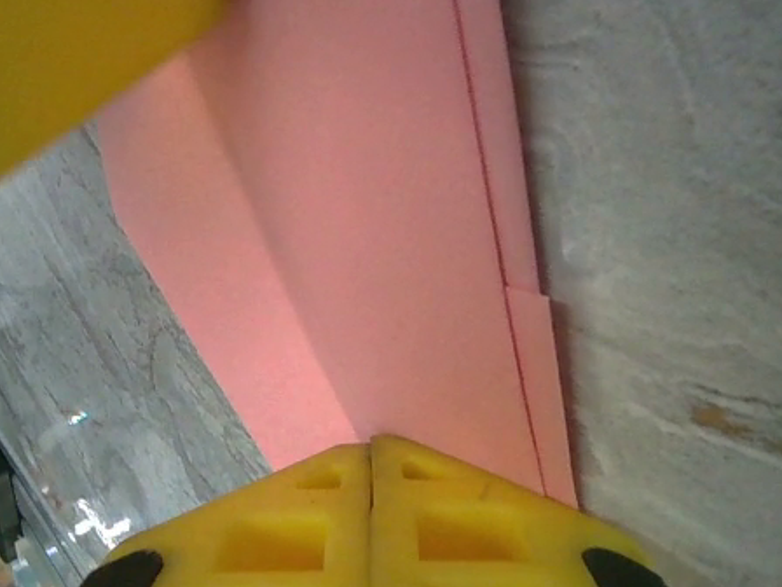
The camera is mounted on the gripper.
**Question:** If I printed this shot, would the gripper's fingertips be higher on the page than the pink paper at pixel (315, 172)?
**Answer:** No.

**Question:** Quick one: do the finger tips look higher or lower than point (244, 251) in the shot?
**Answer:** The finger tips are lower in the shot.

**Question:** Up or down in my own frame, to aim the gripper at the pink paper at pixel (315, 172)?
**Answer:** It's up in the gripper's frame.

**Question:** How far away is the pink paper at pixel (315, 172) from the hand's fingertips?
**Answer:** It measures 4.2 centimeters.

